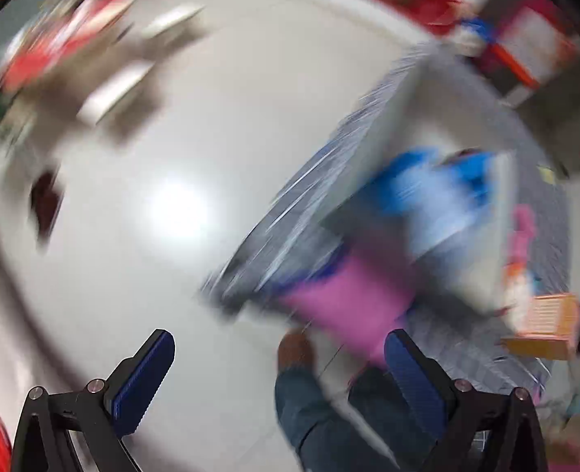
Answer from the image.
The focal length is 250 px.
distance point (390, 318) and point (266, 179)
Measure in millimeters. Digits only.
604
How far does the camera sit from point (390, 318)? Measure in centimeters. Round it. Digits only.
24
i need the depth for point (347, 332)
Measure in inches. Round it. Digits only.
9
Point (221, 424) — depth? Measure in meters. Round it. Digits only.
0.60
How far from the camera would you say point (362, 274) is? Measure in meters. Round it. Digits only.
0.24
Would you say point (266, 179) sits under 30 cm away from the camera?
No
